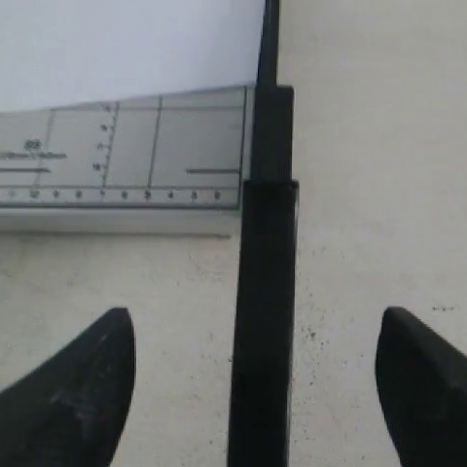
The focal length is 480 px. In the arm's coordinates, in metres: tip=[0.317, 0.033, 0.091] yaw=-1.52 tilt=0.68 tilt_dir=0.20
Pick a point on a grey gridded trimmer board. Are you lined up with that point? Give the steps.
Grey gridded trimmer board: at (156, 164)
Going straight down, the gripper lands at: (264, 345)
Offset right in the image ~ -0.052 m
Offset up in the image ~ 0.079 m
Image right, in the arm's axes = (cos(yaw), sin(yaw)) = (cos(-1.52), sin(-1.52)) = (0.051, -0.999)
Image up, in the arm's axes = (-sin(yaw), cos(yaw)) = (0.999, 0.051)
Move = offset right * image right + offset up * image up = -0.052 * (0.051, -0.999) + 0.079 * (0.999, 0.051) = (0.076, 0.056) m
Target = tip + move = (0.317, 0.033) + (0.076, 0.056) = (0.393, 0.089) m
Distance to move = sqrt(0.076**2 + 0.056**2) = 0.094 m
Lined up (within 0.02 m)? 0.094 >= 0.02, so no
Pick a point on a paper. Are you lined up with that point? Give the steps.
Paper: at (48, 53)
Going straight down, the gripper lands at: (264, 345)
Offset right in the image ~ -0.113 m
Offset up in the image ~ 0.140 m
Image right, in the arm's axes = (cos(yaw), sin(yaw)) = (cos(-1.52), sin(-1.52)) = (0.051, -0.999)
Image up, in the arm's axes = (-sin(yaw), cos(yaw)) = (0.999, 0.051)
Move = offset right * image right + offset up * image up = -0.113 * (0.051, -0.999) + 0.140 * (0.999, 0.051) = (0.134, 0.120) m
Target = tip + move = (0.317, 0.033) + (0.134, 0.120) = (0.451, 0.153) m
Distance to move = sqrt(0.134**2 + 0.120**2) = 0.180 m
Lined up (within 0.02 m)? 0.180 >= 0.02, so no
